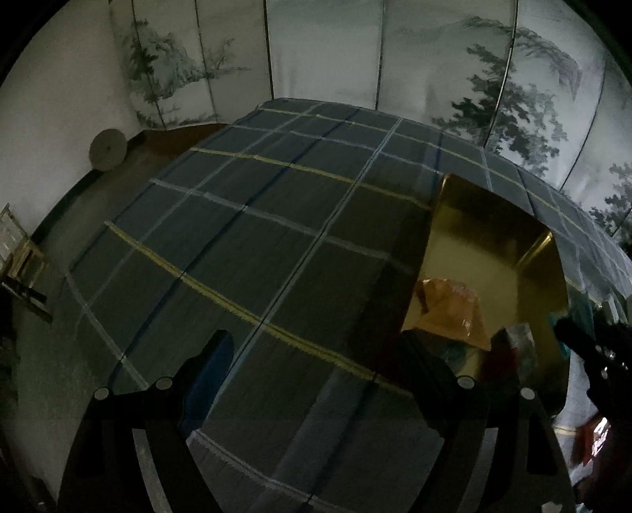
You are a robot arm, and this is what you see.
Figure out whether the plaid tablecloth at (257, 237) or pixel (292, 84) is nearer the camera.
the plaid tablecloth at (257, 237)
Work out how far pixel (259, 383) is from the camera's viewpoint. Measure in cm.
17.1 cm
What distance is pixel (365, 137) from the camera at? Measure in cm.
40.6 cm
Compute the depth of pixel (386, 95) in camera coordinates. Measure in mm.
833 mm
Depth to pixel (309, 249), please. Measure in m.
0.248 m
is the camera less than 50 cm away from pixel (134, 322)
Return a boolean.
true
